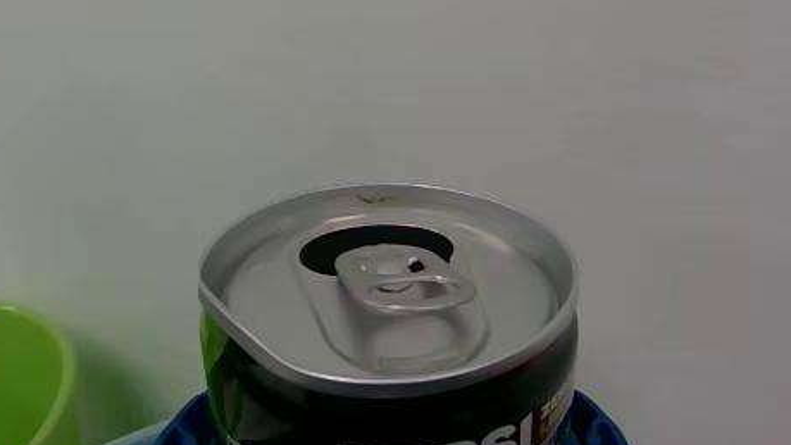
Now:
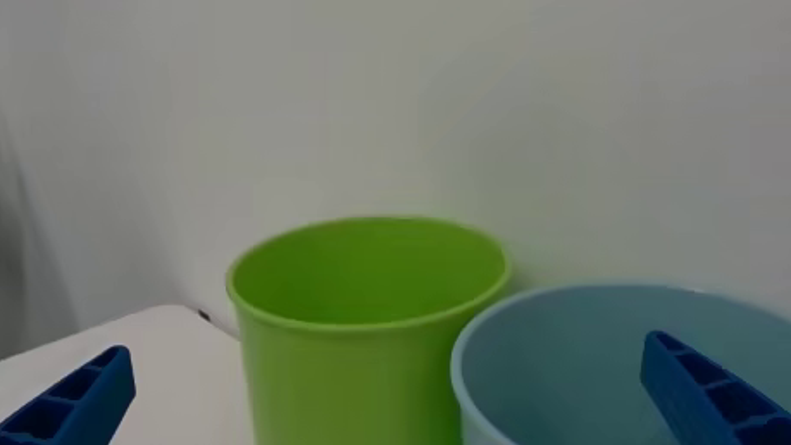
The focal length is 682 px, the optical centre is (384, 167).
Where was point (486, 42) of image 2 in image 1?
[27, 45]
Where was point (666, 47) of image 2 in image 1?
[265, 69]
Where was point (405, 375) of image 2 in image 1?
out of view
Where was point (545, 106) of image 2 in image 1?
[119, 145]
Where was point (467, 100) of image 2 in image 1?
[17, 131]
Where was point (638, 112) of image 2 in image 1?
[240, 162]
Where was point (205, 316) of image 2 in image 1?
out of view
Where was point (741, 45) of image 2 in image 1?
[364, 72]
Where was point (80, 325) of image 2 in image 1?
out of view
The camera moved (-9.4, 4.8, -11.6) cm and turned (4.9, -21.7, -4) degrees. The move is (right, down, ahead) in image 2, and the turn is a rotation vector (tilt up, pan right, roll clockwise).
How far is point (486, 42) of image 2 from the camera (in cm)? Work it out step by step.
In image 1: (27, 45)
Lens distortion: small
Corrected for the turn = (27, 45) rotated by (-4.9, 21.7, 4) degrees = (321, 102)
Disparity in x = 321 - 486 = -165 px
Pixels from centre = 321 - 384 = -63 px
Depth = (focal length · move right - pixels from centre · move ahead) / disparity = (682 · (-9.4) - (-63) · (-11.6)) / (-165) = (-6410.8 - 730.8) / (-165) = -7141.6 / (-165) = 43.3 cm
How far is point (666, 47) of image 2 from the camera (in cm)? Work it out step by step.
In image 1: (265, 69)
Lens distortion: small
Corrected for the turn = (265, 69) rotated by (-4.9, 21.7, 4) degrees = (531, 129)
Disparity in x = 531 - 666 = -135 px
Pixels from centre = 531 - 384 = 147 px
Depth = (focal length · move right - pixels from centre · move ahead) / disparity = (682 · (-9.4) - 147 · (-11.6)) / (-135) = (-6410.8 - (-1705.2)) / (-135) = -4705.6 / (-135) = 34.9 cm
